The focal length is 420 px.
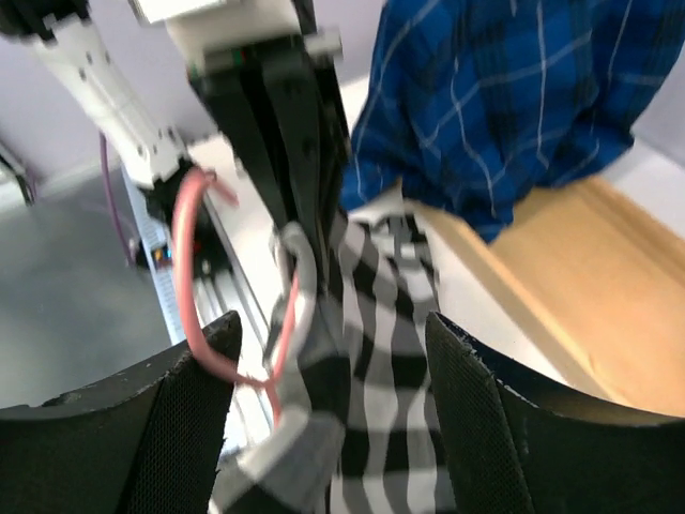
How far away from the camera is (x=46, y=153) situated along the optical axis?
784mm

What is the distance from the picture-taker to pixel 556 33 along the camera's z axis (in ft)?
1.398

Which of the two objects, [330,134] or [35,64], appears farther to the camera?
[35,64]

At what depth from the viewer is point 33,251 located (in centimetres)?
70.8

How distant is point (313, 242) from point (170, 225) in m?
0.464

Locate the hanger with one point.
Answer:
(184, 252)

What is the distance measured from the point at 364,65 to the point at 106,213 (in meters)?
0.632

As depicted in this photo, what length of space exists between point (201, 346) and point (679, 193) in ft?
2.621

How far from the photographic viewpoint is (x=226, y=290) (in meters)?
0.626

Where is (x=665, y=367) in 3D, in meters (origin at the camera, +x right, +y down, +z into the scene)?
(0.388, 0.129, 0.499)

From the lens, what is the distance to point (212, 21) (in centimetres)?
18.9

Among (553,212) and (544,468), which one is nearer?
(544,468)

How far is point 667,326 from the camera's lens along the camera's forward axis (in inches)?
20.75

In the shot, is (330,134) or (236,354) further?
(330,134)

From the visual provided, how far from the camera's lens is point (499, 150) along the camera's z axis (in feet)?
1.754

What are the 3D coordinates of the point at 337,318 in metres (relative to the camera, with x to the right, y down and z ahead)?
(-0.003, 0.031, 0.223)

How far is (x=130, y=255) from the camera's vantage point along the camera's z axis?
0.678 m

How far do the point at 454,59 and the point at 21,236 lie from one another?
0.763 meters
